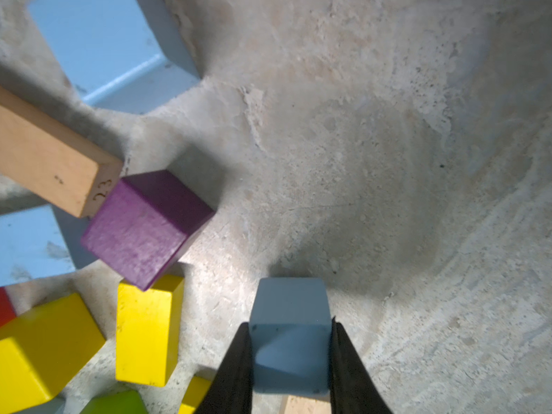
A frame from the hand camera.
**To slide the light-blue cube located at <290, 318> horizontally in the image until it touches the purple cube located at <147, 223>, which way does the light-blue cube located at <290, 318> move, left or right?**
left

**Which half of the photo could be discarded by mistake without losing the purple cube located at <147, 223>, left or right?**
right

